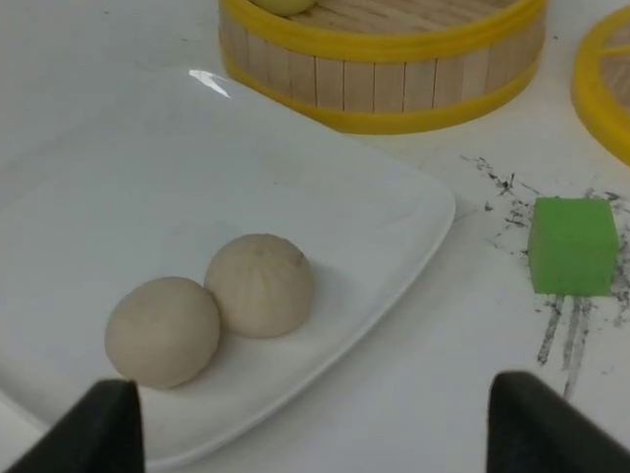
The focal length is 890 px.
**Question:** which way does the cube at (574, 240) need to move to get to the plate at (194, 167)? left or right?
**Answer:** Left.

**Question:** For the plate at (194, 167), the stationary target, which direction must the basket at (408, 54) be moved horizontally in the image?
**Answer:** Left.

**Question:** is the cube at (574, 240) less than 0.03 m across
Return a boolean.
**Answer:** False

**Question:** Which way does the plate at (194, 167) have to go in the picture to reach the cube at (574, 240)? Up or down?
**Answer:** Down.

